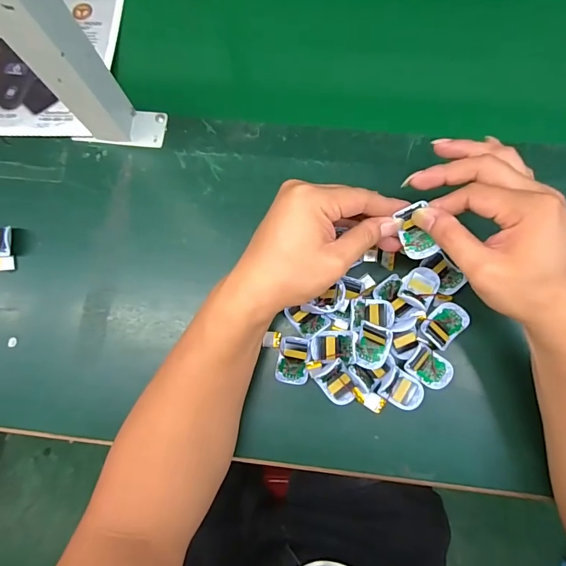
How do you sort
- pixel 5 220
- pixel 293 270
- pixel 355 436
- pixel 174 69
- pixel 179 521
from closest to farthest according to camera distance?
pixel 293 270, pixel 179 521, pixel 355 436, pixel 5 220, pixel 174 69

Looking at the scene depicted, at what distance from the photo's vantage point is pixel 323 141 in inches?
16.41

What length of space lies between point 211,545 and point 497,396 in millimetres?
376

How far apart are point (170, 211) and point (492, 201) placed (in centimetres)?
29.4

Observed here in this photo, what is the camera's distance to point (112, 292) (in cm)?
40.3

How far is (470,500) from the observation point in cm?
107.4

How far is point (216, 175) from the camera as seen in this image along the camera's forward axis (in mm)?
416

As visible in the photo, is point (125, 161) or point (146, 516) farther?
point (125, 161)

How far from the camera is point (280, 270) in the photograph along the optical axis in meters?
0.285

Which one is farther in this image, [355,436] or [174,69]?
[174,69]

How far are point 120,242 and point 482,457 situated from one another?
0.398 metres

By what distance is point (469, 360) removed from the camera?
14.64 inches

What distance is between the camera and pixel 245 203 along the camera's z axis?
0.411 m

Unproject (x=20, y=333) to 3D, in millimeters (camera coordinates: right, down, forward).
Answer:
(-262, 50, 403)

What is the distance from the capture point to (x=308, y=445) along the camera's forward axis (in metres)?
0.383

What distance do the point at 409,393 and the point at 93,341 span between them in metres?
0.305

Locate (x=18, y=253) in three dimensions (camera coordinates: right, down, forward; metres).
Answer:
(-0.269, -0.030, 0.411)

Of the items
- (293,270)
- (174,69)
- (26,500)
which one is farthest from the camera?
(26,500)

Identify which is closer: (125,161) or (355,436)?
(355,436)

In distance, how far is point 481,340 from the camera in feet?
1.220

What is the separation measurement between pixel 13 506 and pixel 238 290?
1.223 meters

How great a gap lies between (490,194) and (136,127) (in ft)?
1.136

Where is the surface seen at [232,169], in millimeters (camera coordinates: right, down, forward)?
(-52, -116, 415)
